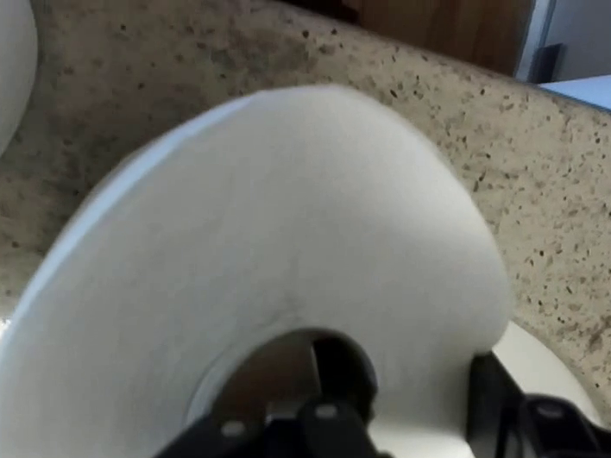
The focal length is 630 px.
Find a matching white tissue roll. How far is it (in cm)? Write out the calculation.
Pixel: (287, 221)
Opposite edges: (6, 339), (508, 289)
Size in the image = √((508 - 6)² + (339 - 289)²) = 504 px
Physical size ≈ 10.7 cm
Distance from the camera = focal length · physical size / size in the image = 630 · 10.7 / 504 = 13.4 cm
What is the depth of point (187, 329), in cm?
12.7
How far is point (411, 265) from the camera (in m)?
0.14
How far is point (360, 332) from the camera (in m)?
0.14
